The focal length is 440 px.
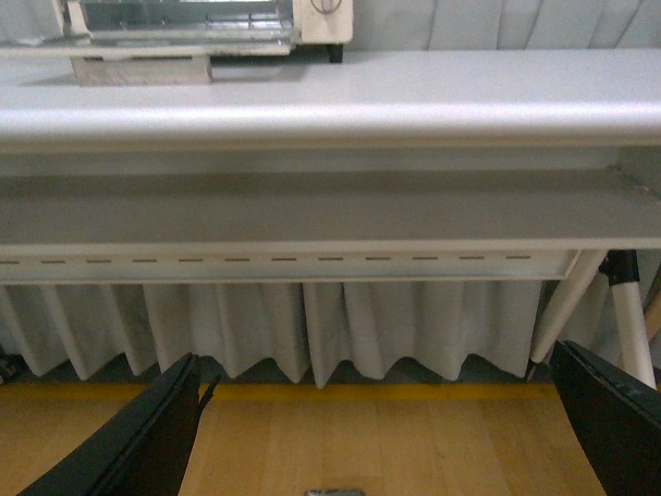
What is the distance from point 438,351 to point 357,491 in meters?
0.34

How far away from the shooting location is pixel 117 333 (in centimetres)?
99.9

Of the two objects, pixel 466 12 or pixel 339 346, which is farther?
pixel 339 346

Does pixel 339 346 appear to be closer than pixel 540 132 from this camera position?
No

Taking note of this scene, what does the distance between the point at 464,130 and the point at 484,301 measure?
26.86 inches

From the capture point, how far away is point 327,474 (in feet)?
2.69

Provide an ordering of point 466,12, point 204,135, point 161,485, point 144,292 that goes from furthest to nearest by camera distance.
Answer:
point 144,292 > point 466,12 > point 204,135 > point 161,485

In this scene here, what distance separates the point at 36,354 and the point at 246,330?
0.50 metres

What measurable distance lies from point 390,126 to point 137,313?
81.8cm

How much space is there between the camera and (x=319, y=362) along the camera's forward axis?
36.98 inches

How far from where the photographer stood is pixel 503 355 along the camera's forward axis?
965 millimetres

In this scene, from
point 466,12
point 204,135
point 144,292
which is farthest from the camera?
point 144,292

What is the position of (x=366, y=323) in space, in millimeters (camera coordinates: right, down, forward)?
(76, 160, 920)

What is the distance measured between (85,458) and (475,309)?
965 mm

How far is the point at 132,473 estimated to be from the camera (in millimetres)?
69

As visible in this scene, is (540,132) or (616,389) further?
(540,132)

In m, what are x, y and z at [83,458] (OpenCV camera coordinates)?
(-0.039, 0.033, 0.066)

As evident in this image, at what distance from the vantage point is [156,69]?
46.7 cm

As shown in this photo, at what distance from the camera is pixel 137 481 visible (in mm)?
71

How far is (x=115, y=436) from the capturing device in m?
0.07

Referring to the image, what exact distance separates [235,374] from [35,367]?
1.580 ft

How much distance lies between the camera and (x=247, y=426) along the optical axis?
2.927 feet

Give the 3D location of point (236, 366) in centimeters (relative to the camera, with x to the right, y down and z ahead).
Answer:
(-20.9, 26.5, 95.7)
